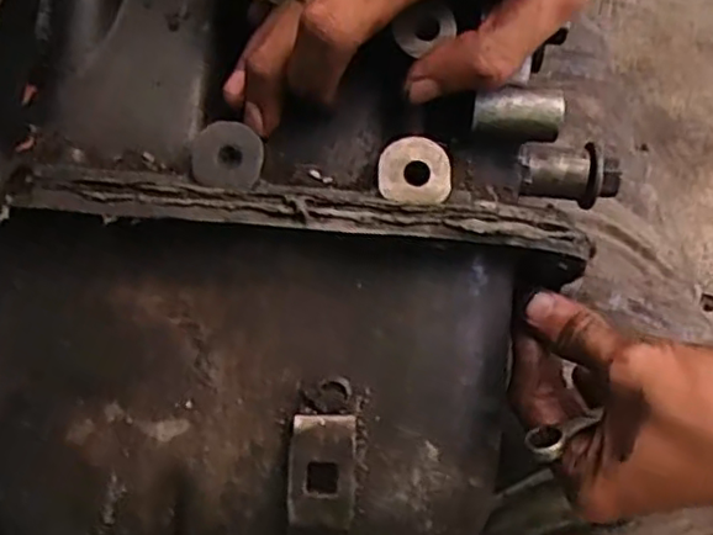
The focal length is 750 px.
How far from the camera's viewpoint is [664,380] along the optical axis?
10.08 inches

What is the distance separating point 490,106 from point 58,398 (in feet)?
0.578

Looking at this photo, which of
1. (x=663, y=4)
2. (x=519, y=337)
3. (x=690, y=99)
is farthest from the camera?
(x=663, y=4)

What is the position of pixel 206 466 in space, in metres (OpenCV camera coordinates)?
(-0.051, 0.067, 0.254)

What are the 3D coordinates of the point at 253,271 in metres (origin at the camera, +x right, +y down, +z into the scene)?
(-0.036, 0.001, 0.260)

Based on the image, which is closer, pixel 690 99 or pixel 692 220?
pixel 692 220

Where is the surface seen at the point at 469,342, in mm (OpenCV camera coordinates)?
(40, 26, 265)

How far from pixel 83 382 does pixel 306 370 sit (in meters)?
0.076

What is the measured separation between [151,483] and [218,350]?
0.163 ft

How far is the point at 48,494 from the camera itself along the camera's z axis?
25.4 cm

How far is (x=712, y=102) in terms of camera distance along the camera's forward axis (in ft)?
4.773

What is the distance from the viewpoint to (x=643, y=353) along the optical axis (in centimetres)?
26.3

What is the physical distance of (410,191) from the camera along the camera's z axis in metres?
0.240

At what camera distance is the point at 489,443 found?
0.268 metres

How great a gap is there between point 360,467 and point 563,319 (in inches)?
3.99

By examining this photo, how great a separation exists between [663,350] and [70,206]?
203mm

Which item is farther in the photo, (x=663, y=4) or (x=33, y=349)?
(x=663, y=4)

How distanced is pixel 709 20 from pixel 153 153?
1666 mm

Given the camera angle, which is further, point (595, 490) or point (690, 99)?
point (690, 99)

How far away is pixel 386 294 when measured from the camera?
26.1cm

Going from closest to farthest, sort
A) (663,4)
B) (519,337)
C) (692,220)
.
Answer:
(519,337), (692,220), (663,4)

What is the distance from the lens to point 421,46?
0.248 metres

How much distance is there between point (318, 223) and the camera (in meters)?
0.237
